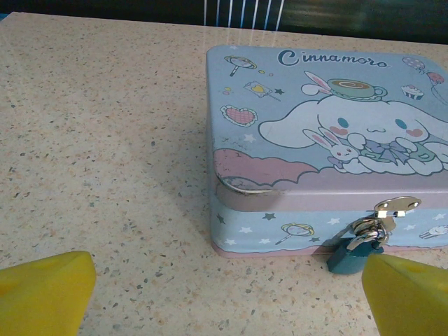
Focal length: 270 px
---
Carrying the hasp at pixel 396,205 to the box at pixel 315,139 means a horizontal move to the left in the frame.
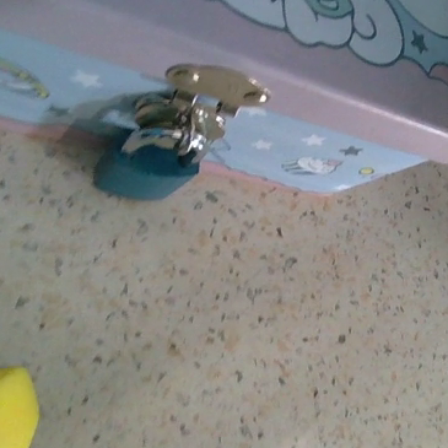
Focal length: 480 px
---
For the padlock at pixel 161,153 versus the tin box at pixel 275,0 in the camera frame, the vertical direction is down.
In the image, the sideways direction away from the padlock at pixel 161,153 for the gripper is right.
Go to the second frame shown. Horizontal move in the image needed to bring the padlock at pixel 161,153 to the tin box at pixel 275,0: right.
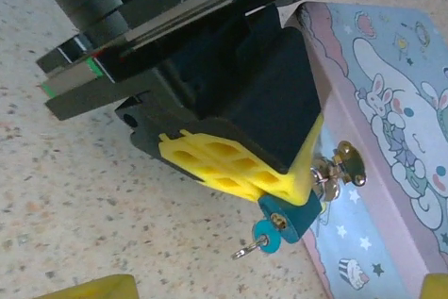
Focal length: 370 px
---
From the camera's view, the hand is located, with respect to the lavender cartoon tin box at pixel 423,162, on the left.
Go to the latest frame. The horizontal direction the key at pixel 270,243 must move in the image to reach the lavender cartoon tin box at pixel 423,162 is right.
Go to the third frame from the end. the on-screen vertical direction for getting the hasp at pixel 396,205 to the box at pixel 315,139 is up
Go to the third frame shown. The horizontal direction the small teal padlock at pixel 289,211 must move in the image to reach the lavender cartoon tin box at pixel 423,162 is right.
